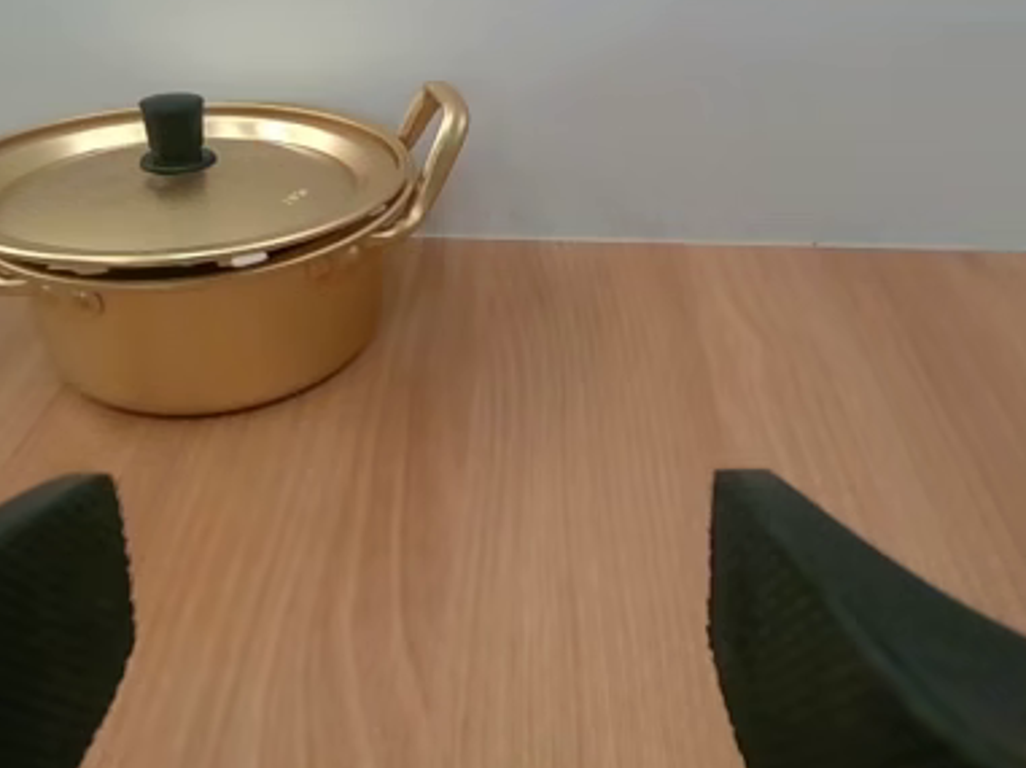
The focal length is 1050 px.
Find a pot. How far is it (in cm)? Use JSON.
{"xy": [184, 292], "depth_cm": 34.0}
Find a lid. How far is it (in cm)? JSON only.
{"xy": [179, 184], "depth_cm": 37.7}
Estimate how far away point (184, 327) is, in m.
0.349
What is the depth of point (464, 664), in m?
0.282
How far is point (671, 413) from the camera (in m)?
0.382
